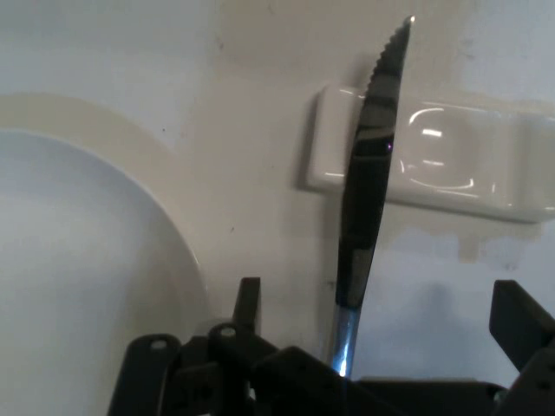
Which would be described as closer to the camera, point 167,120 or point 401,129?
point 401,129

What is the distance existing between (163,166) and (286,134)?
5.8 cm

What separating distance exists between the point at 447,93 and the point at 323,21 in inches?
2.52

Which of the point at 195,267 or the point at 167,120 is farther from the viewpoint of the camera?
the point at 167,120

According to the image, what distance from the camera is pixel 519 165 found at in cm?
21.7

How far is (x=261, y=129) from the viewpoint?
0.785 ft

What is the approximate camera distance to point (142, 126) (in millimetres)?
242

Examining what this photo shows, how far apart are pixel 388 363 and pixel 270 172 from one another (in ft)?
0.327

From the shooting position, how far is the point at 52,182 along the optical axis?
232mm

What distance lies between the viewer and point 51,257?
23.7 cm

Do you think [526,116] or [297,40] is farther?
[297,40]

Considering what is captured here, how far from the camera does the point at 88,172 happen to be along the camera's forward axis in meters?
0.226

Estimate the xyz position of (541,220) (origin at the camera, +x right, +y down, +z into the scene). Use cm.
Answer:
(11.0, 0.6, 22.2)

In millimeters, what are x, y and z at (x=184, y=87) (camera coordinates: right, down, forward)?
(-43, -55, 242)

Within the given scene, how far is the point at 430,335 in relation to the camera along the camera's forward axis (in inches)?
9.15

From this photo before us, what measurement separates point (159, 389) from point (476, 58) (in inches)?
7.89

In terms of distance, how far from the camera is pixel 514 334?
15.2 centimetres

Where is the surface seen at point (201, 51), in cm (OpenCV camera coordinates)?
(-3.5, -7.2, 24.2)

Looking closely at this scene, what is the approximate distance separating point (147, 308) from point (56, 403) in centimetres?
5.8

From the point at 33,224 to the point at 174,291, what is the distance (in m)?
0.071

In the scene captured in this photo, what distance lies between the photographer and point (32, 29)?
246 mm
